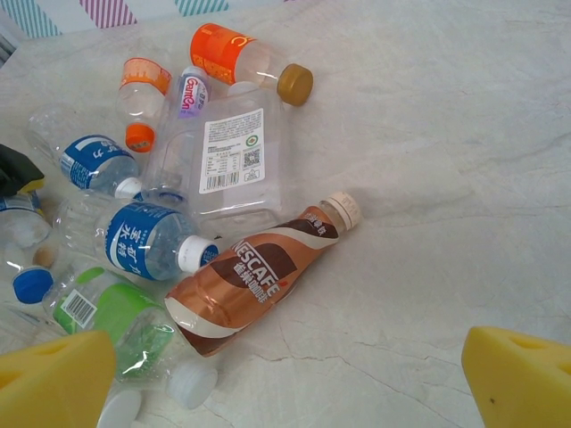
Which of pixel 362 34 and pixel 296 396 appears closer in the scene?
pixel 296 396

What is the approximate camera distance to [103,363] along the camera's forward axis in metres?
0.089

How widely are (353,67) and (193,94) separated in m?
0.183

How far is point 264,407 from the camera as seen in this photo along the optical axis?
254 mm

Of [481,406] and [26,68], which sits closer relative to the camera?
[481,406]

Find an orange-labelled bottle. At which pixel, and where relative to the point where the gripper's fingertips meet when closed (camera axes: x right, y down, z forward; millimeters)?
[236, 55], offset (-49, -206, 282)

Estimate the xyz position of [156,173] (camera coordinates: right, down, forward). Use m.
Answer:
(-0.119, -0.040, 0.335)

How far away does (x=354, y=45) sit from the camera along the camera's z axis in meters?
0.414

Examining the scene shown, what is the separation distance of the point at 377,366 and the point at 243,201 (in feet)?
0.522

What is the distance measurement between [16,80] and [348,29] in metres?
0.580

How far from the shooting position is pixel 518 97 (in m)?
0.319

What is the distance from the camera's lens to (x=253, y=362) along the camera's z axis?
27.2 centimetres

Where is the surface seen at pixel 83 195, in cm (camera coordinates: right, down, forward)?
(-18.9, -1.9, 33.2)

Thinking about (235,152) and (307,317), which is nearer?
(307,317)

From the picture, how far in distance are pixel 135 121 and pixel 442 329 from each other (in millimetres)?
367

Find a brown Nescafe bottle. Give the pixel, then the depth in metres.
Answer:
(259, 276), 0.245 metres

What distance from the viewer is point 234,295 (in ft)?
0.790

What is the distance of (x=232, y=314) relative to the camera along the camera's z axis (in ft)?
0.790

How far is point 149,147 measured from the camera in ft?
1.311

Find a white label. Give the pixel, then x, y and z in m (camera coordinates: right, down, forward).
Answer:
(234, 160), at (-0.042, -0.048, 0.310)
